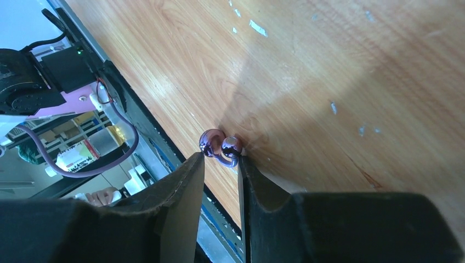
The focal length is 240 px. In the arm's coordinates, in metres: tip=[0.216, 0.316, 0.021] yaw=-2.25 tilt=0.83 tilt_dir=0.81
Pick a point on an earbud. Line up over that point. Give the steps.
Earbud: pixel (215, 144)
Spot straight below the gripper: (222, 157)
Error right in the picture ≈ -0.008 m
Error up in the picture ≈ 0.004 m
Picture right, in the arm's axes = (cos(yaw), sin(yaw)) = (cos(-2.25), sin(-2.25)) = (-0.628, -0.778)
Picture up, in the arm's axes = (-sin(yaw), cos(yaw)) = (0.778, -0.628)
Move = error right × picture right + error up × picture up = -0.008 × (-0.628, -0.778) + 0.004 × (0.778, -0.628) = (0.008, 0.004) m
Target = tip + move = (0.216, 0.316) + (0.008, 0.004) = (0.224, 0.320) m
Length of the move = √(0.008² + 0.004²) = 0.009 m
Lined up before the move (within 0.02 m)? 0.009 < 0.02, so yes
